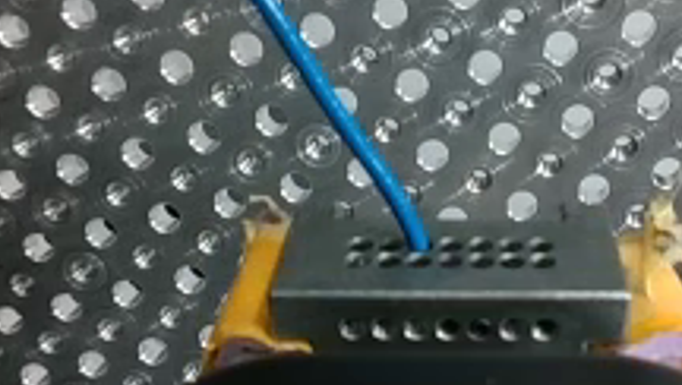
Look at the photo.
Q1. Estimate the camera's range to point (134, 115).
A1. 27.1 cm.

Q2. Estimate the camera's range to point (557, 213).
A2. 25.8 cm.

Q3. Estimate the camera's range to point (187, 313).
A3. 29.1 cm.

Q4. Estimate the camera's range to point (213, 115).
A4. 26.6 cm.

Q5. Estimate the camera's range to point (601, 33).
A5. 23.8 cm.

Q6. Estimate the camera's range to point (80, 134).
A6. 27.6 cm.

